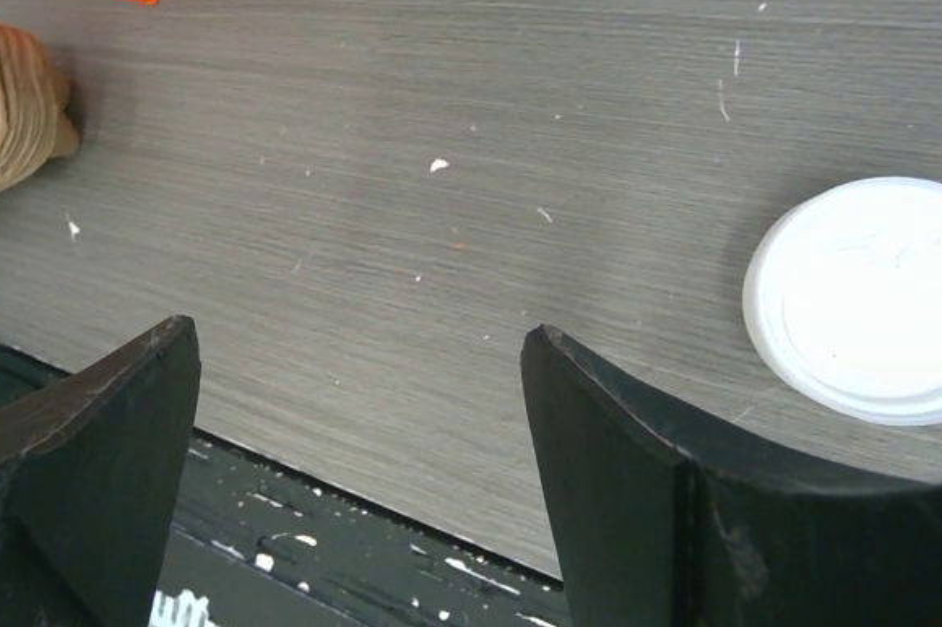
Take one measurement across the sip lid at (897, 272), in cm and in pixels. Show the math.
True size: about 9.2 cm
Edge pixels: (897, 177), (897, 424)
Apparent size = 424 - 177 = 247 px
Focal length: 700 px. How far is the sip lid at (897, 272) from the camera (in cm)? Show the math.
Depth = focal length * true size / apparent size = 700 * 9.2 / 247 = 26.1 cm
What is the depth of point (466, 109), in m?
0.382
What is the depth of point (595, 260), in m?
0.349
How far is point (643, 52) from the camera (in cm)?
34.4
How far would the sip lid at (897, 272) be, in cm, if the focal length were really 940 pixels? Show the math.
Depth = focal length * true size / apparent size = 940 * 9.2 / 247 = 35.0 cm
